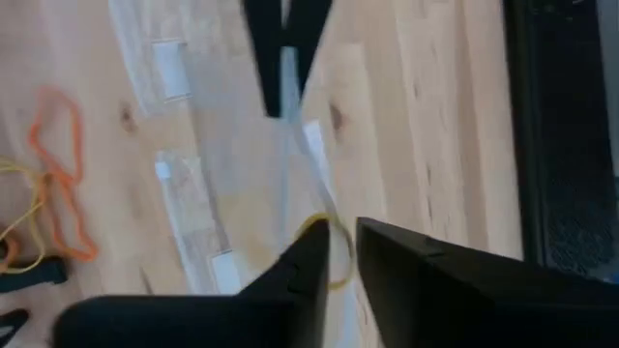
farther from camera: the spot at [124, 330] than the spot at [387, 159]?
no
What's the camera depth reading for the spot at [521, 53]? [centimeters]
Looks like 34.9 cm.
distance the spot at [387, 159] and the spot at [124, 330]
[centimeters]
About 31.1 cm apart.
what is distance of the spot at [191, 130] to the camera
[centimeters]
It's roughly 27.6 cm from the lens.
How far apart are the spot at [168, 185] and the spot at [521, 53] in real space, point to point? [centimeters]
Somewhere around 39.6 cm.
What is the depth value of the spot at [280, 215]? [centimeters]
It's roughly 30.3 cm from the lens.
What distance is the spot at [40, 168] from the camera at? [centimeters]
Approximately 24.8 cm.
